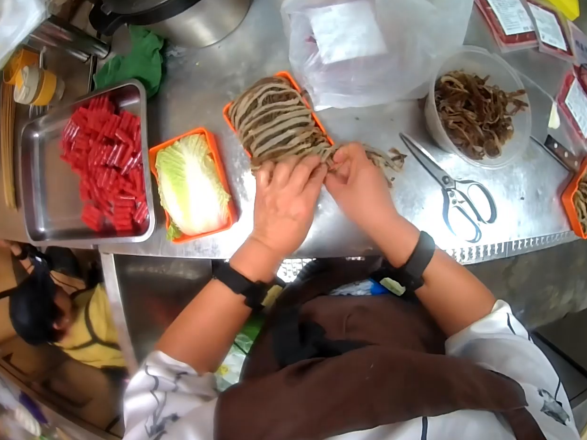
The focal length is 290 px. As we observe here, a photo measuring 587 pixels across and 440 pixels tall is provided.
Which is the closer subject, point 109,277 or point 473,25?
point 473,25

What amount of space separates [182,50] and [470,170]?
1.815 feet

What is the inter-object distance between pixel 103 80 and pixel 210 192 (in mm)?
352

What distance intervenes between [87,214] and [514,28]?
936 mm

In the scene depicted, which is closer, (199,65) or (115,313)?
(199,65)

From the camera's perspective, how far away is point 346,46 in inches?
14.38

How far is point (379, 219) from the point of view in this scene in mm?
335

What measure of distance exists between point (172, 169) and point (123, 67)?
23.9 centimetres

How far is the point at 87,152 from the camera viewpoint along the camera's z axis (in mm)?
455

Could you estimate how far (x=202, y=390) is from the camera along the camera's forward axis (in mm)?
261

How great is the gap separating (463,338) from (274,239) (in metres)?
0.261

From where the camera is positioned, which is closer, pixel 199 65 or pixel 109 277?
pixel 199 65

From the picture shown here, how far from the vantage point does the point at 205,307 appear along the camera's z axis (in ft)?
1.058

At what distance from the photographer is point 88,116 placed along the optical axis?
417 millimetres

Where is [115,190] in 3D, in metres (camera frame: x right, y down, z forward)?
(-0.323, -0.048, 0.457)

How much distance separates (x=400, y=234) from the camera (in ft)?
1.073

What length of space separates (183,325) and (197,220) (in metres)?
0.172

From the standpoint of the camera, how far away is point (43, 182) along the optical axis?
0.491 metres

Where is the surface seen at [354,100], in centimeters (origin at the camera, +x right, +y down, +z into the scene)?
(9.2, -17.6, 40.1)

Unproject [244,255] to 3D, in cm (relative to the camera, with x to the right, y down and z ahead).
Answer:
(-6.0, 4.5, 35.6)

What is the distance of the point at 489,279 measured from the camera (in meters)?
1.166
